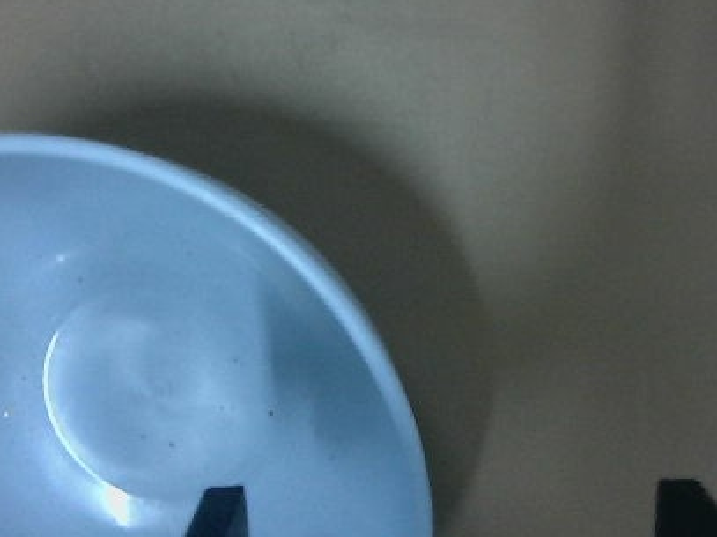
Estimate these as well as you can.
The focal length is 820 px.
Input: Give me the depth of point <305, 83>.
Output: Approx. 176 millimeters
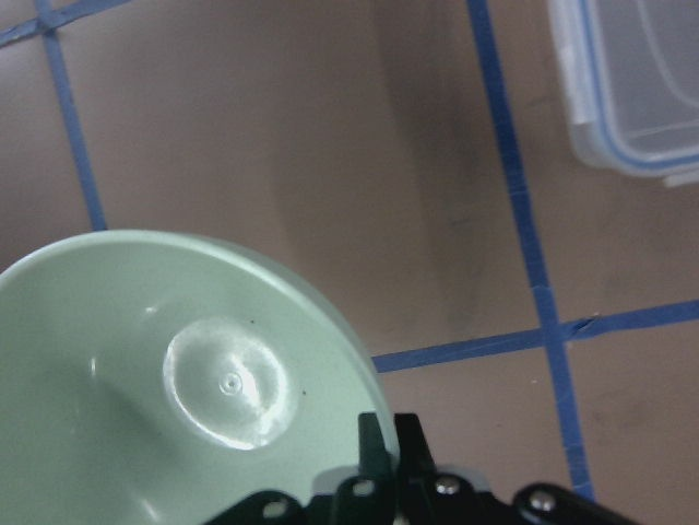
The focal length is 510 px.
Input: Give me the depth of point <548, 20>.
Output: Approx. 250 millimeters
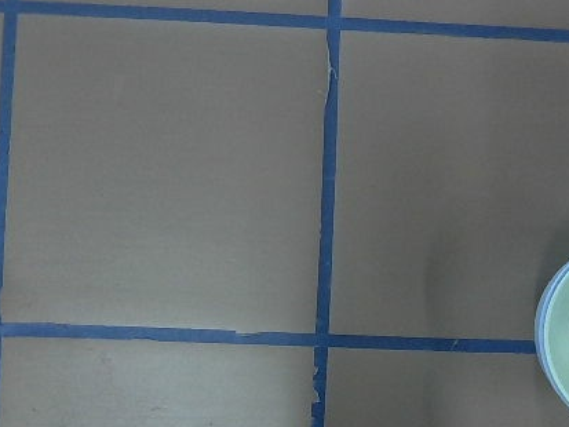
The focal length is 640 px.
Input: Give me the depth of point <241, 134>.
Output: Approx. 489 millimeters
